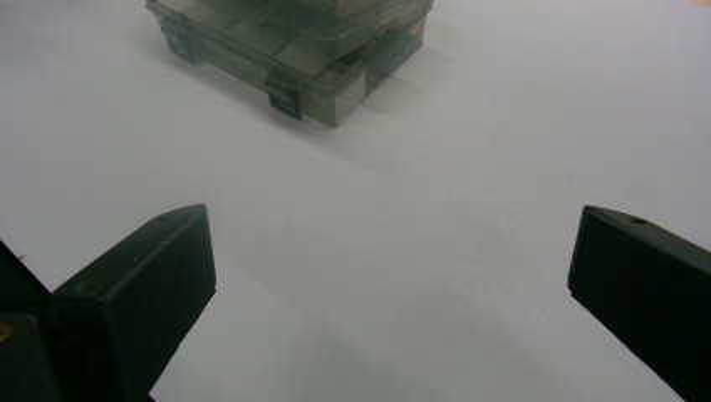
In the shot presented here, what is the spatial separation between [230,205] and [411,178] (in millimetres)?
118

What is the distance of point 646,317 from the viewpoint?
0.072 m

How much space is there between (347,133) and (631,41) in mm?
267

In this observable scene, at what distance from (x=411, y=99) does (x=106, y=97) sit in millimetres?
243

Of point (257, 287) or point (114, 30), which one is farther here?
point (114, 30)

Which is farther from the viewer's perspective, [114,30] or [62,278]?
[114,30]

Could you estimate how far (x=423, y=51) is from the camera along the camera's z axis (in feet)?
1.026

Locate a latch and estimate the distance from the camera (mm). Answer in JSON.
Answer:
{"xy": [282, 94], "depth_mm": 250}

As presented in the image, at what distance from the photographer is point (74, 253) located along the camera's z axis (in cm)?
21.5

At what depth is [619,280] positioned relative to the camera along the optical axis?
0.256ft

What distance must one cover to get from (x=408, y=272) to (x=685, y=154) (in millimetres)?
212

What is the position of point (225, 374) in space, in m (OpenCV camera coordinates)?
(-0.063, 0.086, 0.178)

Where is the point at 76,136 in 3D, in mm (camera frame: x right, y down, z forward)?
(-206, -47, 267)

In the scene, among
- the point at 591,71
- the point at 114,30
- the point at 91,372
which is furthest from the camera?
the point at 114,30

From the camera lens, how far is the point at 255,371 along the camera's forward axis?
17.9 cm

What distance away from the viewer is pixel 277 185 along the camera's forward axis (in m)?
0.240

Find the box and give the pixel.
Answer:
[309,51]

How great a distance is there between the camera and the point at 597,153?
0.249 meters

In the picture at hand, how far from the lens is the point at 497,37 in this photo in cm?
32.1
